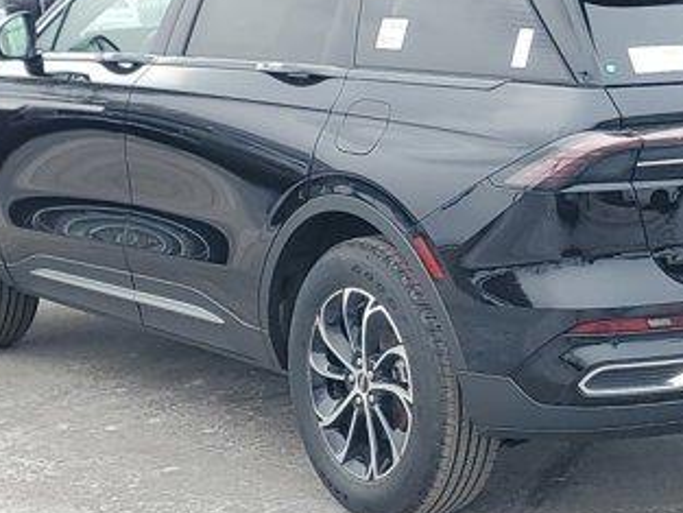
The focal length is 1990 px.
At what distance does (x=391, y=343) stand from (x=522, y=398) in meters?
0.53

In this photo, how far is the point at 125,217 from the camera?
634 centimetres

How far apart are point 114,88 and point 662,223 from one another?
7.39ft

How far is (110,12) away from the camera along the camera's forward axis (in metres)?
6.65

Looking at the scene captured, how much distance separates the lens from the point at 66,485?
19.1ft

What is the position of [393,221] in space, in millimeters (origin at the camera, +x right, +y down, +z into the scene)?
(133, -89, 5083)

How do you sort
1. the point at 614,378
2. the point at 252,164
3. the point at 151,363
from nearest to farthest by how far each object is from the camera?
1. the point at 614,378
2. the point at 252,164
3. the point at 151,363

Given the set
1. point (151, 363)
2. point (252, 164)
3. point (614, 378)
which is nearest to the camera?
point (614, 378)

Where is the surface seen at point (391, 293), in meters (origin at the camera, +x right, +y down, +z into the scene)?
(0.13, 0.09, 5.11)

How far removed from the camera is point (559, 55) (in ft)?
16.0

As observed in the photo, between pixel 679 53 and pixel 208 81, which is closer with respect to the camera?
pixel 679 53

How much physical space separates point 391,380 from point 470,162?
2.24 ft

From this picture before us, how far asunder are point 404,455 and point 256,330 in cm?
78

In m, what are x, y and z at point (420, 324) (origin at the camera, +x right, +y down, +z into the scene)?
(0.20, 0.17, 5.03)

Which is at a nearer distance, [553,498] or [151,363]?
[553,498]

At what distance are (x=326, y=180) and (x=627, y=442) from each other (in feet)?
4.58

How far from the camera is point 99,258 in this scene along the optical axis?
654cm

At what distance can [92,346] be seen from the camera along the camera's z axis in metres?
7.58

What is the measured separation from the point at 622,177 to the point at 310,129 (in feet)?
3.54

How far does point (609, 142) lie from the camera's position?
4.67 m

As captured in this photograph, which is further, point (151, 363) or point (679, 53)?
point (151, 363)

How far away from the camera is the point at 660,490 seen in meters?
5.56

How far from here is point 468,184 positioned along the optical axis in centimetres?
489
